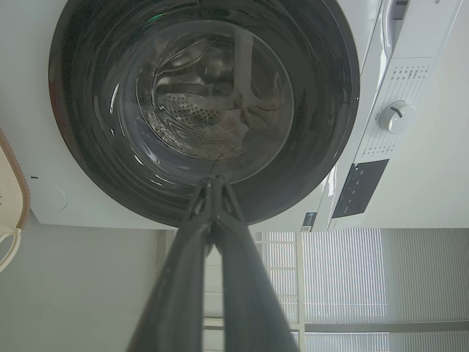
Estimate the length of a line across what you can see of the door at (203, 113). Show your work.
Actual size ≈ 49.3 cm
Endpoints: (54, 113), (355, 113)
Apparent size = 355 - 54 = 301 px
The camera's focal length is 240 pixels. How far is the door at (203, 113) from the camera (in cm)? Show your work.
Depth = focal length · actual size / apparent size = 240 · 49.3 / 301 = 39.3 cm
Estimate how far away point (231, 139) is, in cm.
49.9
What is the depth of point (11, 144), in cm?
48.1
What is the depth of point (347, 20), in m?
0.325
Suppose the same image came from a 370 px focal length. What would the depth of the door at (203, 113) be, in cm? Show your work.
Depth = focal length · actual size / apparent size = 370 · 49.3 / 301 = 60.6 cm
